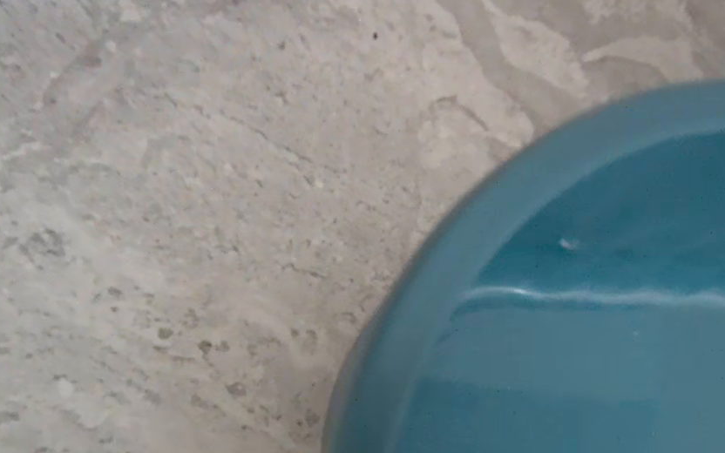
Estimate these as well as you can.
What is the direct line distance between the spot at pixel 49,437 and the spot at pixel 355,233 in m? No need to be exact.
About 0.07 m.
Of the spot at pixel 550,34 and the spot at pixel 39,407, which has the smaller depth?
The spot at pixel 39,407.
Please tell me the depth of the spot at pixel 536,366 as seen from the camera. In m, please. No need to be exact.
About 0.13 m.
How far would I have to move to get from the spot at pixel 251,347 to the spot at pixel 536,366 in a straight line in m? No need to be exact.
About 0.06 m.
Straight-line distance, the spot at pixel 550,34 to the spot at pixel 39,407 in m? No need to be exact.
About 0.13 m.
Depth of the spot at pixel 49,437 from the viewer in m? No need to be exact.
About 0.10 m.
